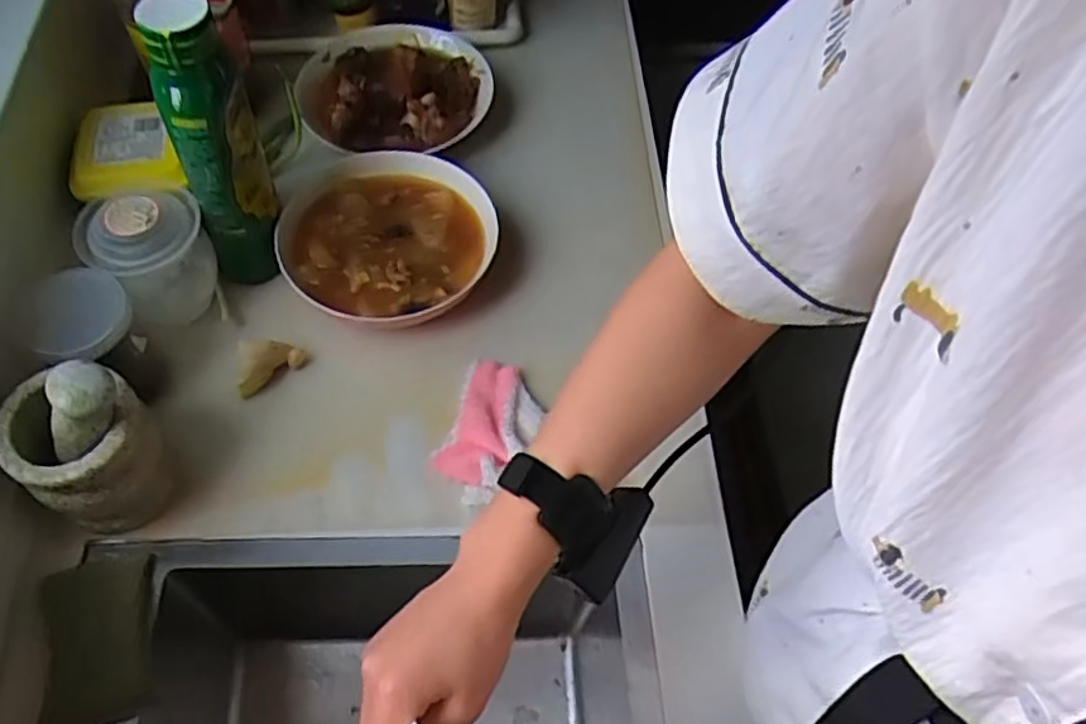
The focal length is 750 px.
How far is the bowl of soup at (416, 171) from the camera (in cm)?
72.2
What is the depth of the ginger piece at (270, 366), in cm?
66.4
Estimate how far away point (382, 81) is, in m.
0.786
